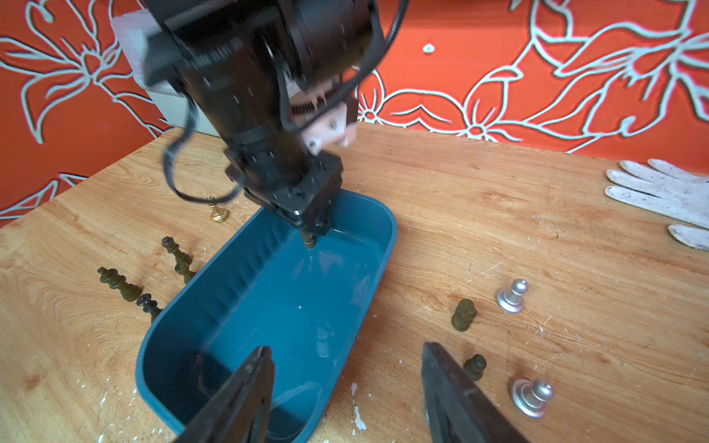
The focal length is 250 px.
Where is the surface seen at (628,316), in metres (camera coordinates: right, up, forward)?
(0.282, -0.095, 0.248)

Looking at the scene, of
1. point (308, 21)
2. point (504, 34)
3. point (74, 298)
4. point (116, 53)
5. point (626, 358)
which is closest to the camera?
point (308, 21)

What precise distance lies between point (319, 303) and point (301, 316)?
0.02 metres

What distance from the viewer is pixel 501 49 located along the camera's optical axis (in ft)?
1.37

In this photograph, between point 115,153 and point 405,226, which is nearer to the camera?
point 405,226

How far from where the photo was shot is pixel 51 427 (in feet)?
0.76

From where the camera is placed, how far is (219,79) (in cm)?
14.2

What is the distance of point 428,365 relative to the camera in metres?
0.09

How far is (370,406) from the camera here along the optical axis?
21.8 cm

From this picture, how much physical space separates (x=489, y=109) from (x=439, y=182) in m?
0.20

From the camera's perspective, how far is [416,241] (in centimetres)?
33.4

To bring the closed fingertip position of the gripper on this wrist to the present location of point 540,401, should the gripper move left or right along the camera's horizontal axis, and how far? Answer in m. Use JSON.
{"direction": "right", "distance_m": 0.153}

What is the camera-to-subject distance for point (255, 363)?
0.272ft

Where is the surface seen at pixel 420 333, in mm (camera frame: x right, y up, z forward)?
(76, -113, 256)

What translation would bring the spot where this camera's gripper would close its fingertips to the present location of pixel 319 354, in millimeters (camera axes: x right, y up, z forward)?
(-28, -79, 154)

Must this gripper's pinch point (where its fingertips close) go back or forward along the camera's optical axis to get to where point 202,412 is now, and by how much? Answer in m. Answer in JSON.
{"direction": "back", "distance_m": 0.031}

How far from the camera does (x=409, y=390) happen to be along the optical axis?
0.733 ft

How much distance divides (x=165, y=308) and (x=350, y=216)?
213 mm

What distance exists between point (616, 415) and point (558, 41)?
0.45 meters

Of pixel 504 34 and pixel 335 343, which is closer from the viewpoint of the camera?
pixel 335 343

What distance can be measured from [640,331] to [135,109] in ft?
3.20

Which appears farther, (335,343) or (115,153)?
(115,153)

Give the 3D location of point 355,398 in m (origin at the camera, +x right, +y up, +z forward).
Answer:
(0.008, -0.154, 0.223)

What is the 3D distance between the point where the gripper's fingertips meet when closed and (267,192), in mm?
153

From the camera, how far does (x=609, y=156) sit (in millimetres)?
431

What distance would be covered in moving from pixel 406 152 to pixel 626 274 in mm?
334

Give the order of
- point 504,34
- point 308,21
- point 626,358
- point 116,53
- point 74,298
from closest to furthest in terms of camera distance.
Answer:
point 308,21
point 626,358
point 74,298
point 504,34
point 116,53
